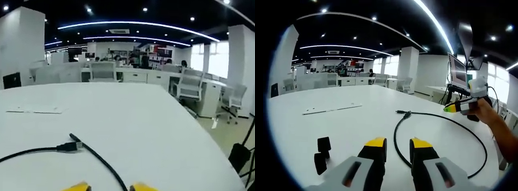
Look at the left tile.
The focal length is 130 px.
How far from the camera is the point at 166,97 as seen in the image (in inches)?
27.23

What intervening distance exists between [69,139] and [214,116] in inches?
122.46

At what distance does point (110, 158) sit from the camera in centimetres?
22.2

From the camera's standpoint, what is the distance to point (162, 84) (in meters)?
2.378

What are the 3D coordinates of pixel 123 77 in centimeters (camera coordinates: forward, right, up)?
(238.9, -6.3, 32.0)

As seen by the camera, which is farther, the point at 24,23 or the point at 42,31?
the point at 42,31

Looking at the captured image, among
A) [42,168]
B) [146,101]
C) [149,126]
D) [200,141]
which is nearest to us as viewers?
[42,168]

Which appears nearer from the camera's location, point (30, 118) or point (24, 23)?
point (30, 118)

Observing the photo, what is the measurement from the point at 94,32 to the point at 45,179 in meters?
6.762

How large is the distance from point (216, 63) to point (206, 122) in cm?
446.3

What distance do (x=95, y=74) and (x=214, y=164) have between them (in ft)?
7.392

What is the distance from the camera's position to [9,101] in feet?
1.856

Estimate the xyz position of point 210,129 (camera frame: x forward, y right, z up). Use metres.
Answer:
(2.099, 1.577, -0.532)

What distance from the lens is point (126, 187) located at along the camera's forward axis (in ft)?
0.525

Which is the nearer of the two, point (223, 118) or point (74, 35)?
point (223, 118)

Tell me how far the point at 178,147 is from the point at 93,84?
82.4 cm

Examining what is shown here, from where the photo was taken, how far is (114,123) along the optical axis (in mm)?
362

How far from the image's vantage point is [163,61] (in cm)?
528.1

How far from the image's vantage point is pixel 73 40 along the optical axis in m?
6.007

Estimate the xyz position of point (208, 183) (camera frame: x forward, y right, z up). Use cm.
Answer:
(16.2, 14.8, -13.7)

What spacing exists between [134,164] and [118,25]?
6.337 metres

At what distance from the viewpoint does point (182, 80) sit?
89.07 inches

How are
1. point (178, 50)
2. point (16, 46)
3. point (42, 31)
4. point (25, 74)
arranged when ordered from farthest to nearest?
point (178, 50) > point (42, 31) > point (25, 74) > point (16, 46)
